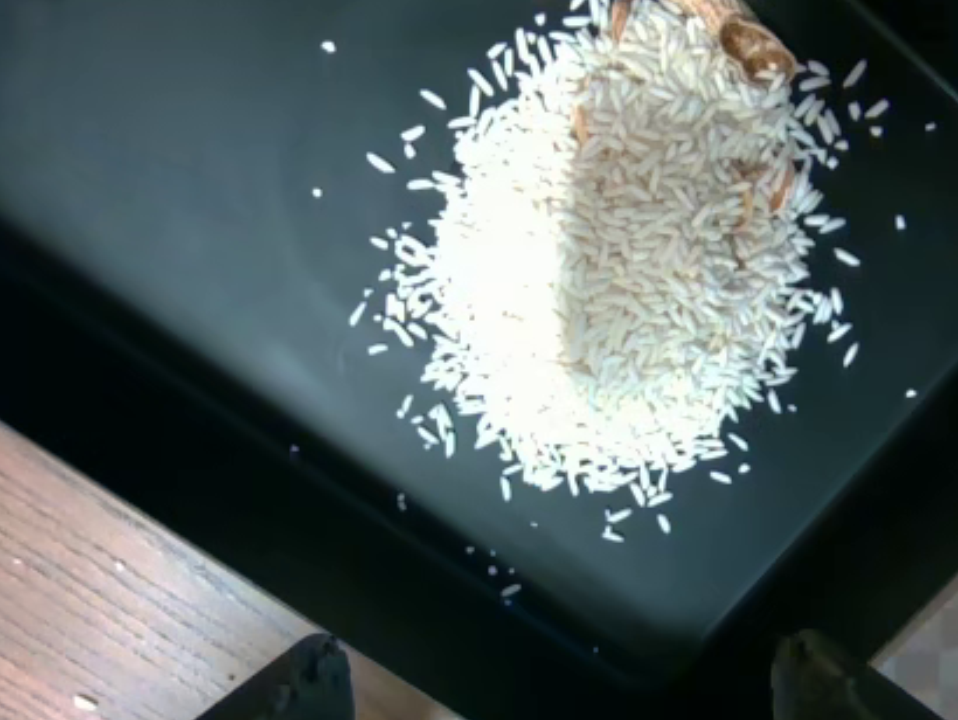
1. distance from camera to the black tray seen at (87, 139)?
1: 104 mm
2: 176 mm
2
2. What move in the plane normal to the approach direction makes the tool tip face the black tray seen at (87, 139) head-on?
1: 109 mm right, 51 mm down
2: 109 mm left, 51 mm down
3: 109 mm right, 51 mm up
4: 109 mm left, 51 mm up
4
